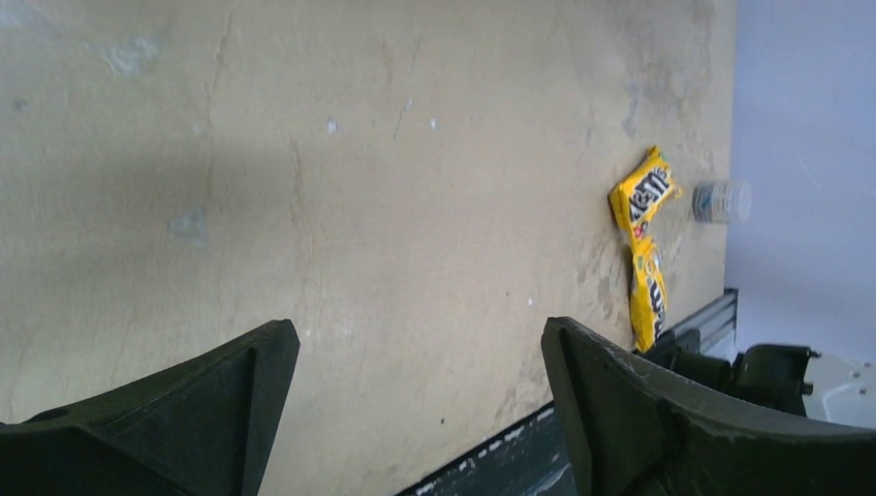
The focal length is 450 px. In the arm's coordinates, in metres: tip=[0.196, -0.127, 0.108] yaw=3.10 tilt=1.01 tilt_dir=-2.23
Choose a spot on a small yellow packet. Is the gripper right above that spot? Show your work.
Small yellow packet: pixel (639, 193)
Spot straight below the gripper: (291, 292)
Gap right in the picture ≈ 0.346 m
Gap up in the picture ≈ 0.064 m
Picture right, in the arm's axes = (cos(yaw), sin(yaw)) = (cos(3.10), sin(3.10)) = (-0.999, 0.042)
Picture up, in the arm's axes = (-sin(yaw), cos(yaw)) = (-0.042, -0.999)
Move = gap right · picture right + gap up · picture up = 0.346 · (-0.999, 0.042) + 0.064 · (-0.042, -0.999) = (-0.348, -0.049) m
Goal = tip + move = (0.196, -0.127) + (-0.348, -0.049) = (-0.152, -0.176) m
Length of the move = √((-0.348)² + (-0.049)²) = 0.351 m
Lined up (within 0.02 m)? 0.351 ≥ 0.02, so no
